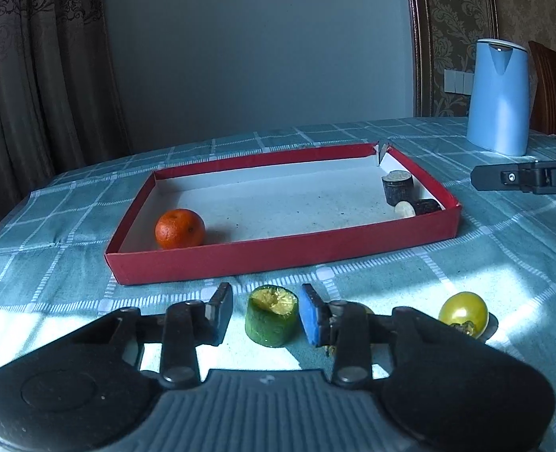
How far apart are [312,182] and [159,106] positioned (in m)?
1.029

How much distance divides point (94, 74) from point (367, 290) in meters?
1.277

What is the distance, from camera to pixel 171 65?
3.348 feet

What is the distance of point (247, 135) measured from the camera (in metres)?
0.605

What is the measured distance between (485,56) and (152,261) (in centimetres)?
64.9

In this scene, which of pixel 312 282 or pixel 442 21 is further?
pixel 442 21

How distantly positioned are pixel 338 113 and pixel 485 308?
1.090 metres

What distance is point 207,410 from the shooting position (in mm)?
50

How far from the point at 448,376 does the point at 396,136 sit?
55.0cm

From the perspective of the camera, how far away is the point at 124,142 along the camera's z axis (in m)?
1.168

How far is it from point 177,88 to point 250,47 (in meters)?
0.342

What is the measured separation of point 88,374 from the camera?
0.053m

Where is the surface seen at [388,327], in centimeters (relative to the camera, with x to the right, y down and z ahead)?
(3.5, 3.2, 8.5)

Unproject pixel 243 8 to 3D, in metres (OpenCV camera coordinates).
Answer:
(-0.125, -0.825, 0.902)

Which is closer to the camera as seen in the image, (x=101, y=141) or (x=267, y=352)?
(x=267, y=352)

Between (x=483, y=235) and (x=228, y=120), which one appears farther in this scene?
(x=228, y=120)

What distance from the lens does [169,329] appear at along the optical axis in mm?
82

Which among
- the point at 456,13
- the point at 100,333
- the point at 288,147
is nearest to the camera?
the point at 100,333

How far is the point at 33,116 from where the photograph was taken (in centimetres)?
60.8

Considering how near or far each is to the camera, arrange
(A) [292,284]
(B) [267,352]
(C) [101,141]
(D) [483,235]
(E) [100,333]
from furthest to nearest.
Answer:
(C) [101,141] → (D) [483,235] → (A) [292,284] → (B) [267,352] → (E) [100,333]

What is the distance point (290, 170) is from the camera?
0.384 meters

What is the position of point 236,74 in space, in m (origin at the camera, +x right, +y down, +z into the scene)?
(-0.157, -0.591, 1.043)

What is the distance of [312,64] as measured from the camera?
1.008 m
